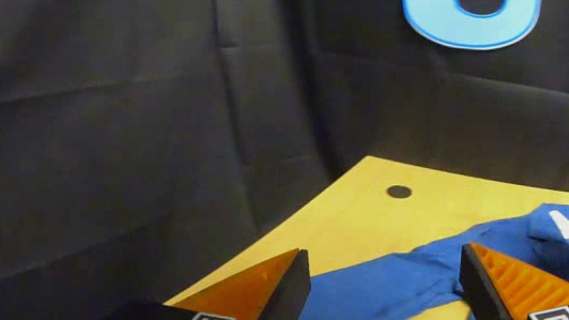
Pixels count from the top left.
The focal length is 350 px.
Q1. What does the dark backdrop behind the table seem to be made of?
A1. It seems to be made of fabric.

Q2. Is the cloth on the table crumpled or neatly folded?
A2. Crumpled

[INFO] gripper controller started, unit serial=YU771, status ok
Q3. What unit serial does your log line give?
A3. YU771

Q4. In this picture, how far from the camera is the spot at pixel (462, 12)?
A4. 22.0 centimetres.

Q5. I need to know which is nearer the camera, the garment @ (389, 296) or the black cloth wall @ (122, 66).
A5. The garment.

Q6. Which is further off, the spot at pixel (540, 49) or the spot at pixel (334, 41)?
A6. The spot at pixel (334, 41).

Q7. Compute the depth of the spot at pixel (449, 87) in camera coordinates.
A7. 26.0 centimetres.

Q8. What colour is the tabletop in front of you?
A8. Yellow

